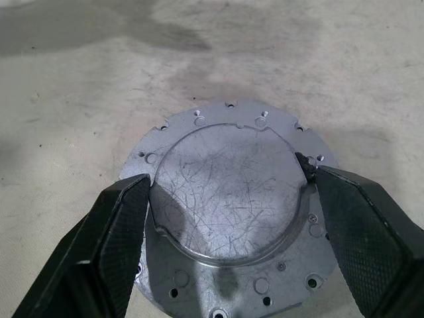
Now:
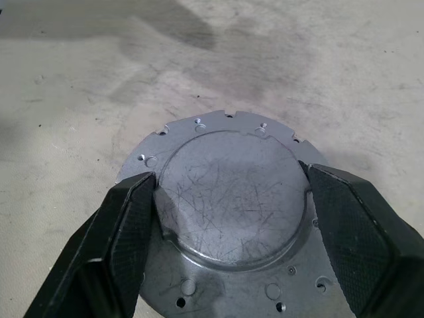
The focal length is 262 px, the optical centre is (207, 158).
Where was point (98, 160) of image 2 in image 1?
[100, 175]
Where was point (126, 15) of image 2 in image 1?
[114, 20]
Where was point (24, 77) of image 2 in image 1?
[20, 97]
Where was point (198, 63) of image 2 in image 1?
[191, 62]
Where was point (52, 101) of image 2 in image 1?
[49, 118]
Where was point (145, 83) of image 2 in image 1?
[139, 90]
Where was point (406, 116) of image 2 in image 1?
[413, 96]
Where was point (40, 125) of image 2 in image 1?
[40, 145]
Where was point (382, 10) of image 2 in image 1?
out of view
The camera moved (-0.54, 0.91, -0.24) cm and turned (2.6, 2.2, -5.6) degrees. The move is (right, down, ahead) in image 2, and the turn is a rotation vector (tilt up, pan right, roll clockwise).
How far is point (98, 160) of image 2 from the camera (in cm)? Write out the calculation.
In image 1: (100, 175)
Lens distortion: small
Corrected for the turn = (100, 175) rotated by (-2.6, -2.2, 5.6) degrees = (86, 176)
Parallax in y = 176 - 160 = 16 px
Pixels from centre = 176 - 158 = 18 px
Depth = (focal length · move down - pixels from centre · move ahead) / parallax = (262 · 0.91 - 18 · (-0.24)) / 16 = (238.42 - (-4.32)) / 16 = 242.74 / 16 = 15.2 cm
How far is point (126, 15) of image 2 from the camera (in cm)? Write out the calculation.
In image 1: (114, 20)
Lens distortion: small
Corrected for the turn = (114, 20) rotated by (-2.6, -2.2, 5.6) degrees = (118, 24)
Parallax in y = 24 - 15 = 9 px, too small to triangulate
Estimated depth ≈ 22.0 cm
